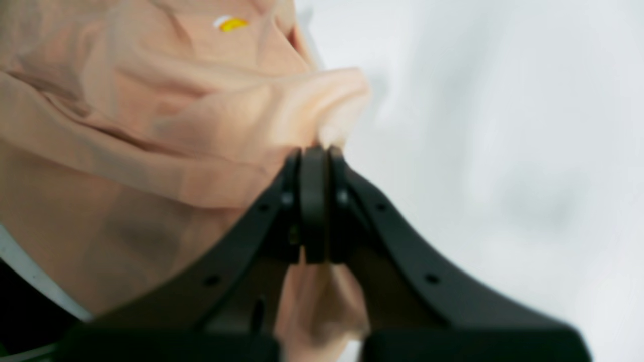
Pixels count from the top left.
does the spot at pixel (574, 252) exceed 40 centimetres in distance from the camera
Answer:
Nope.
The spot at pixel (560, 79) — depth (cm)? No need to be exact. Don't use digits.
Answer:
Nineteen centimetres.
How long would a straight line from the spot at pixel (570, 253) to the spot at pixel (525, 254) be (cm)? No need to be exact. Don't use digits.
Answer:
Three centimetres.
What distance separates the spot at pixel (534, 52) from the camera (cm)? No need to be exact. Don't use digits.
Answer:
Nineteen centimetres.
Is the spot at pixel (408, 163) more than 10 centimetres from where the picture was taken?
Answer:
Yep.
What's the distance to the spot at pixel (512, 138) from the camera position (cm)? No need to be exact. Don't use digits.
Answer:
Nineteen centimetres.
